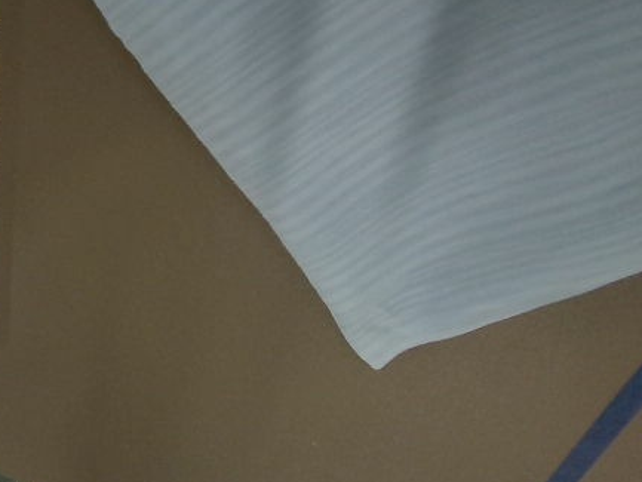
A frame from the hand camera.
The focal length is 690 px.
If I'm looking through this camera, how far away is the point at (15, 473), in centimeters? Approximately 35.5 centimeters.
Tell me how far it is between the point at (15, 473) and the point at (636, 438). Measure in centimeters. About 29.7 centimeters, straight-line.
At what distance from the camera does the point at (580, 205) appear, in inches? Looks like 8.5 inches.
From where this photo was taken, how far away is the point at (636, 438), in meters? Close to 0.266 meters.
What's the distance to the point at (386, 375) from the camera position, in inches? I'd say 10.8 inches.
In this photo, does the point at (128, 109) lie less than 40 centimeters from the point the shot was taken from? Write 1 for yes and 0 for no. 1
